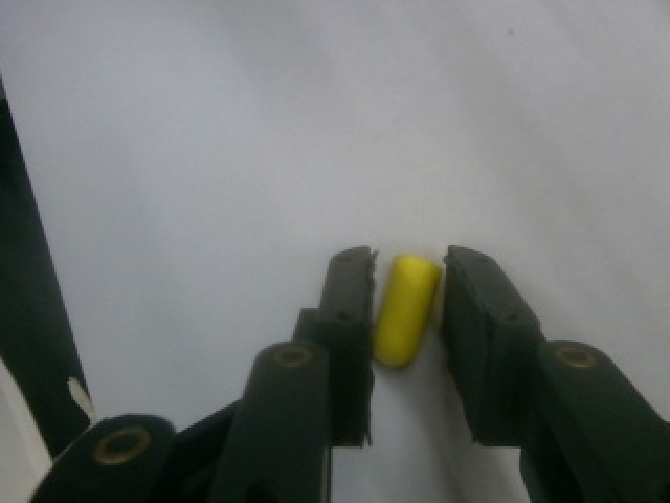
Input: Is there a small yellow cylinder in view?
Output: Yep
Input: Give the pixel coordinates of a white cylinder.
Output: Not visible
